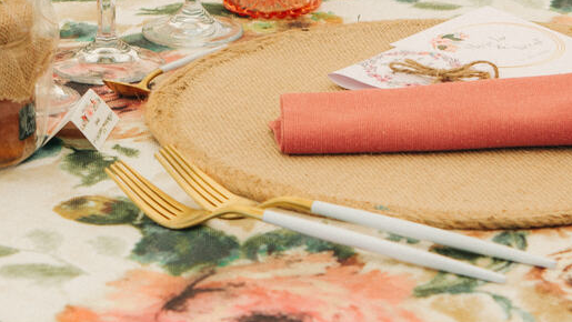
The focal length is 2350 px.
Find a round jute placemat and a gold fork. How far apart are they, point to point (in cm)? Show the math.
Round jute placemat: at (437, 181), depth ≈ 128.0 cm
Gold fork: at (340, 213), depth ≈ 124.0 cm
Offset across the image ≈ 5.4 cm
Depth offset = 128.0 − 124.0 = 4.0 cm
Straight-line distance = √(offset across the image² + depth offset²) = √(5.4² + 4.0²) = 6.7 cm
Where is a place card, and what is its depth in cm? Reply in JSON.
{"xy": [524, 62], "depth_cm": 142.8}
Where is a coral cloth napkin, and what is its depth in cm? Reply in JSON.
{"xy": [482, 113], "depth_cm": 131.4}
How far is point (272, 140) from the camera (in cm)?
132.9
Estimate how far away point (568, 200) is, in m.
1.261
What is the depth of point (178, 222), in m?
1.248
